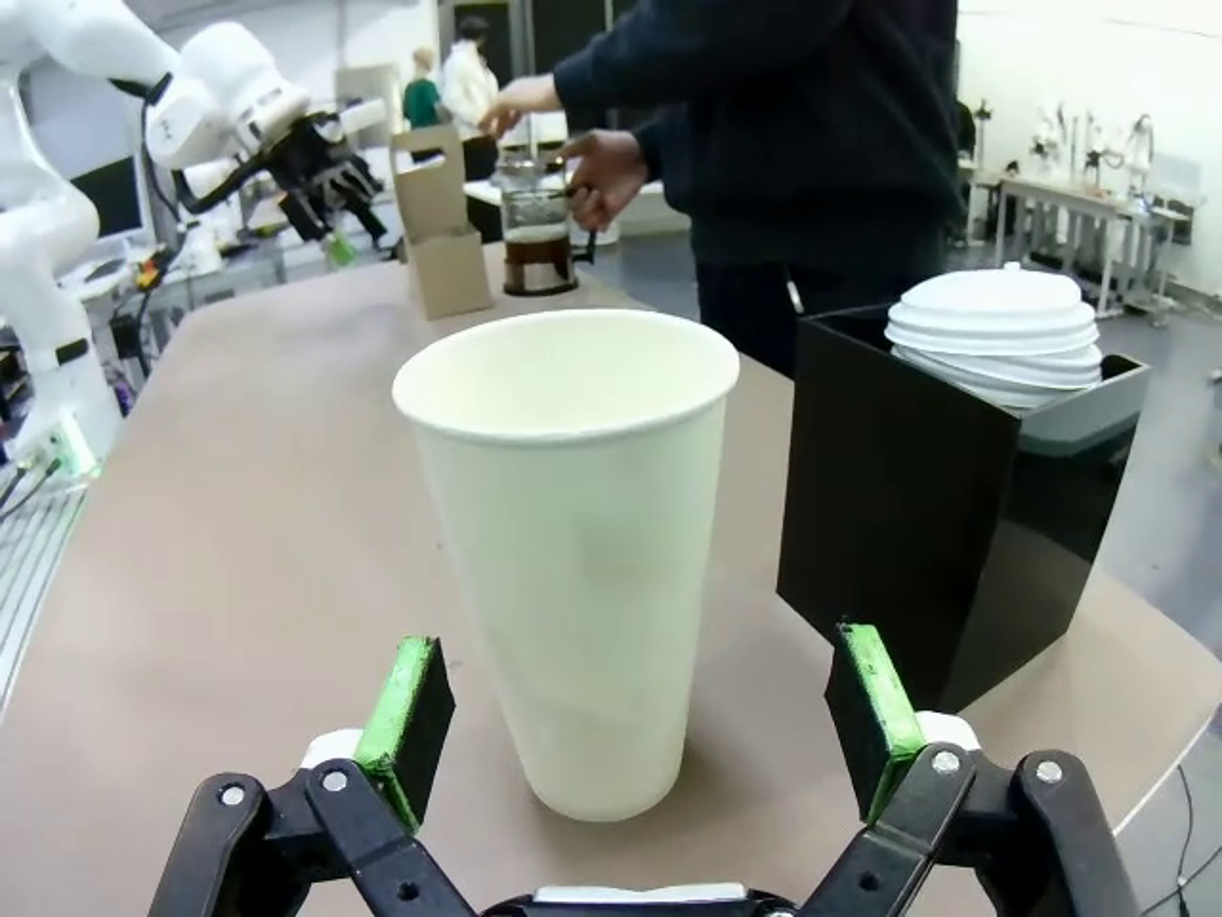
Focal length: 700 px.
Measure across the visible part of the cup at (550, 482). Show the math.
Actual size ≈ 14.1 cm
Opposite edges: (513, 739), (575, 310)
Size in the image = √((575 − 513)² + (739 − 310)²) = 433 px
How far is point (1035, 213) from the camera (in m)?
4.67
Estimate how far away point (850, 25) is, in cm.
52.0
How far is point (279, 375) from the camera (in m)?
0.67
